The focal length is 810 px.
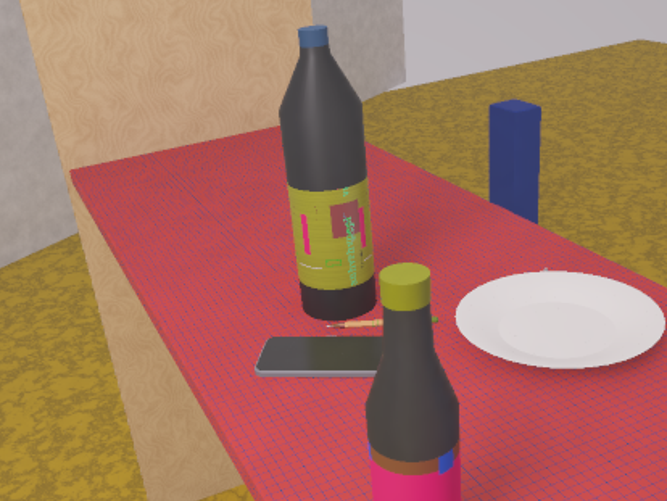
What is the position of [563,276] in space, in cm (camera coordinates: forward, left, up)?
(92.1, -26.1, -3.0)

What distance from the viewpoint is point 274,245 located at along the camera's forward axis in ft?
3.701

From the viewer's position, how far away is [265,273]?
3.437 ft

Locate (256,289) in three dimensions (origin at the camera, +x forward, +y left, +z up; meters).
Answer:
(1.006, 0.096, -0.049)

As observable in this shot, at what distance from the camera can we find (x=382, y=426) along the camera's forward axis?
0.492 metres

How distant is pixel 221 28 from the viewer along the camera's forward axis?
160.1 centimetres

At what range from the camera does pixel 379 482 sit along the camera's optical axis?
0.516 meters

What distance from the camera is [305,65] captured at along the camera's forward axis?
825 mm

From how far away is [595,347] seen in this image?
0.804 meters

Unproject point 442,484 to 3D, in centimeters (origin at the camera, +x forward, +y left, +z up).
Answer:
(50.6, -7.0, -14.9)

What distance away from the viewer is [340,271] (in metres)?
0.886

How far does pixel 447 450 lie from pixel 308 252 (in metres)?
0.419

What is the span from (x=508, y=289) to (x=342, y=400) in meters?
0.260

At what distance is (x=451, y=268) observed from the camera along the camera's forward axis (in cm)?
101.0
